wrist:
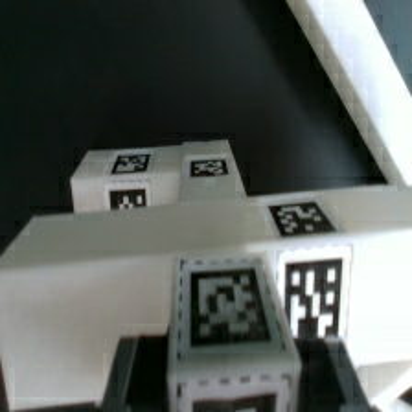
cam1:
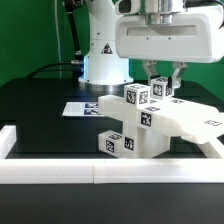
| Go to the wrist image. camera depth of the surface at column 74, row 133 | 19 centimetres |
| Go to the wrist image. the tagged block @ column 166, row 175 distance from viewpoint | 17 centimetres |
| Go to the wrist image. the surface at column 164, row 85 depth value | 18 centimetres |
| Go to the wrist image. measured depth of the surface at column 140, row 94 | 18 centimetres |
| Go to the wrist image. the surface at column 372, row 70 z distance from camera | 16 centimetres |
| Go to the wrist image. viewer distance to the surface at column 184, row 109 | 19 centimetres |
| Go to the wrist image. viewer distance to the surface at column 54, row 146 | 19 centimetres |
